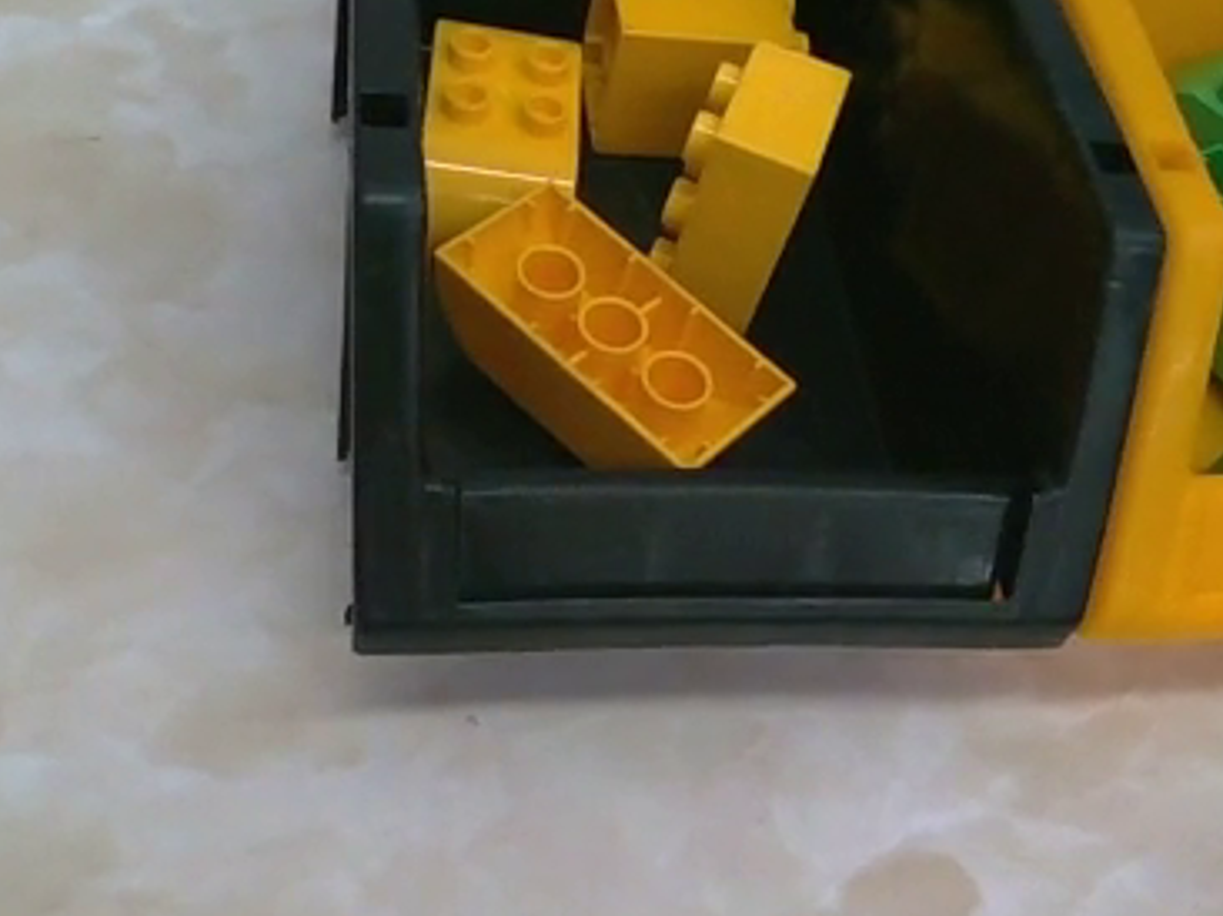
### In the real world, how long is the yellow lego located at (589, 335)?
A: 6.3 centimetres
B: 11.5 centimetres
A

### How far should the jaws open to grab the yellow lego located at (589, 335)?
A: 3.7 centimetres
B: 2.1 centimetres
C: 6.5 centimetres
A

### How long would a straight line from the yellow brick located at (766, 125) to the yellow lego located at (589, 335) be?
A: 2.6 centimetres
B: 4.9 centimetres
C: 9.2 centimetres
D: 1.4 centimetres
B

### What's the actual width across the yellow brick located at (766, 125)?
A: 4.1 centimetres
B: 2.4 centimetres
B

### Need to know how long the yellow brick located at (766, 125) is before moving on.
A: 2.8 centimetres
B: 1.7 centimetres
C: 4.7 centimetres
C

